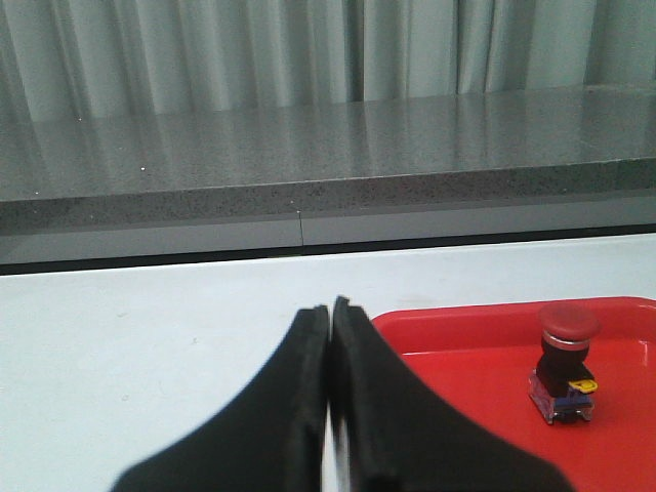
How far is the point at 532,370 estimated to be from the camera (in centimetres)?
40.3

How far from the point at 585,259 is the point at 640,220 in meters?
0.118

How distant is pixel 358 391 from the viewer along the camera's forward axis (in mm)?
82

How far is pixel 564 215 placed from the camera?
62.6 centimetres

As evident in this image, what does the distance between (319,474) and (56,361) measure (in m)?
0.469

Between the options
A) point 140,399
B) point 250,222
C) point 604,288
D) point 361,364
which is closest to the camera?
point 361,364

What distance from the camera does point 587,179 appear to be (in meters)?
0.596

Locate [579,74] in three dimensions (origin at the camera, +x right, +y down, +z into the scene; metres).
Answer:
(0.535, -0.317, 1.081)

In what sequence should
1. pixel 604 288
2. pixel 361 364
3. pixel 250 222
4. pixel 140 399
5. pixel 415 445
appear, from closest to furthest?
pixel 415 445 < pixel 361 364 < pixel 140 399 < pixel 604 288 < pixel 250 222

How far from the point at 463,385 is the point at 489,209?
287 millimetres

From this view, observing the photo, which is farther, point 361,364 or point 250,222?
point 250,222

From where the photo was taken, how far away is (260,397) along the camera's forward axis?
79mm

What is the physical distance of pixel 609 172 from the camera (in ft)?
1.942

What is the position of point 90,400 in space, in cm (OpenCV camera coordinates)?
(-19.4, 14.5, 41.4)

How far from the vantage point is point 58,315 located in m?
0.543

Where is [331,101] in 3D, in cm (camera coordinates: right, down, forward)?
(0.6, -26.4, 109.7)

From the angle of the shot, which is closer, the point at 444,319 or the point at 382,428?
the point at 382,428

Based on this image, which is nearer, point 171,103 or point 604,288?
point 604,288

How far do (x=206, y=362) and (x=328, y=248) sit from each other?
0.245 metres

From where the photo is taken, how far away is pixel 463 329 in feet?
1.415

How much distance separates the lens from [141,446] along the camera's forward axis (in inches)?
14.30

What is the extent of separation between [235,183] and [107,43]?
2.129ft

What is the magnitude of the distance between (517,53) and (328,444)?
3.442 feet
